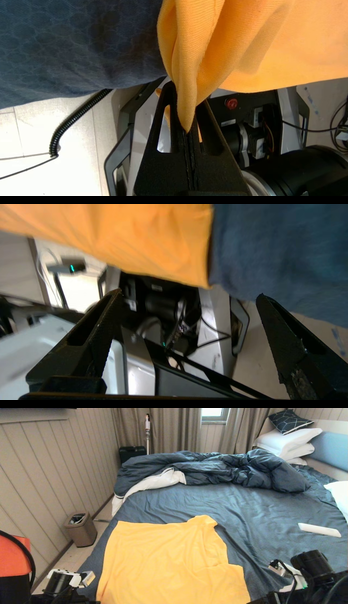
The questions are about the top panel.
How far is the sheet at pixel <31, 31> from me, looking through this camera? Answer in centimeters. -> 7.7 centimeters
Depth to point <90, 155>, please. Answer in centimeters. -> 67.8 centimeters
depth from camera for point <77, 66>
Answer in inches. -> 4.0 inches
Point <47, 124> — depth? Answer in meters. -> 0.602 meters
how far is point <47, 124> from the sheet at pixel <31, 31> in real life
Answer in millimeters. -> 618 millimeters
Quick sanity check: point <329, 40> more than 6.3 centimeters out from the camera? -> Yes
